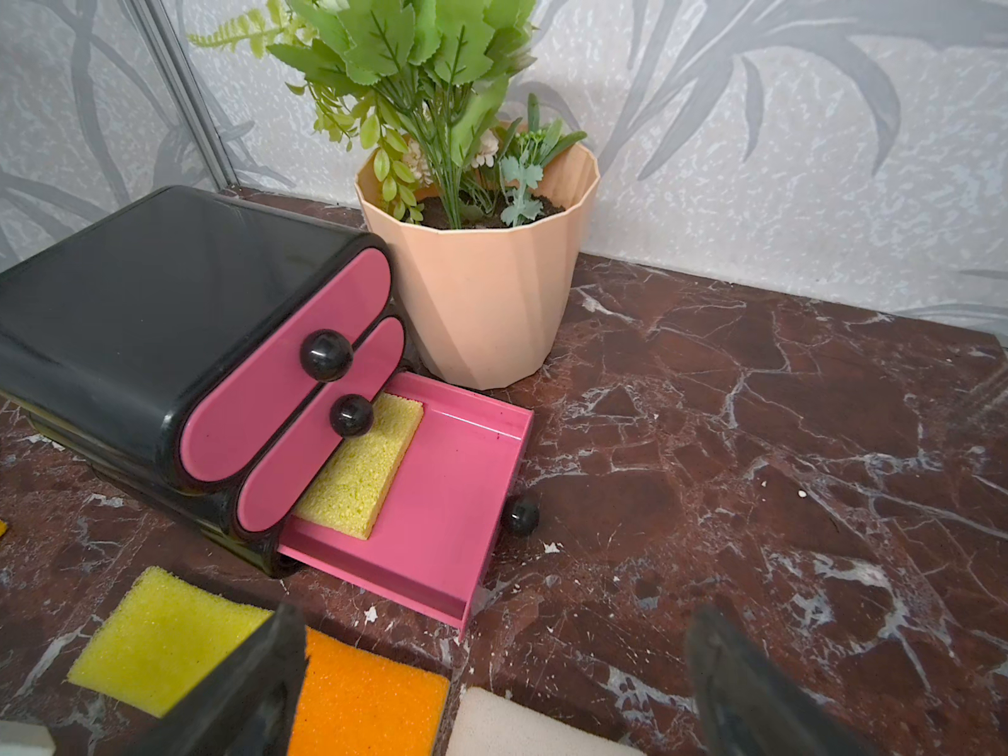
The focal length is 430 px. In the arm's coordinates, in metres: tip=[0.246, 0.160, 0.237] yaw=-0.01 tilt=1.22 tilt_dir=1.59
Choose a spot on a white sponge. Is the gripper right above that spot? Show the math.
White sponge: at (521, 726)
Spot straight below the gripper: (514, 739)
Error right in the image ~ 0.004 m
Error up in the image ~ 0.006 m
Image right, in the arm's axes = (cos(yaw), sin(yaw)) = (cos(-0.01), sin(-0.01)) = (1.000, -0.010)
Image up, in the arm's axes = (-sin(yaw), cos(yaw)) = (0.010, 1.000)
Move = error right * image right + error up * image up = 0.004 * (1.000, -0.010) + 0.006 * (0.010, 1.000) = (0.004, 0.006) m
Goal = tip + move = (0.246, 0.160) + (0.004, 0.006) = (0.250, 0.166) m
Distance to move = sqrt(0.004**2 + 0.006**2) = 0.007 m
Lined up (within 0.02 m)? 0.007 < 0.02, so yes
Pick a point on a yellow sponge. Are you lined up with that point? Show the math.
Yellow sponge: at (358, 468)
Spot straight below the gripper: (514, 739)
Error right in the image ~ -0.125 m
Error up in the image ~ 0.163 m
Image right, in the arm's axes = (cos(yaw), sin(yaw)) = (cos(-0.01), sin(-0.01)) = (1.000, -0.010)
Image up, in the arm's axes = (-sin(yaw), cos(yaw)) = (0.010, 1.000)
Move = error right * image right + error up * image up = -0.125 * (1.000, -0.010) + 0.163 * (0.010, 1.000) = (-0.123, 0.164) m
Goal = tip + move = (0.246, 0.160) + (-0.123, 0.164) = (0.123, 0.324) m
Distance to move = sqrt((-0.123)**2 + 0.164**2) = 0.205 m
Lined up (within 0.02 m)? 0.205 >= 0.02, so no
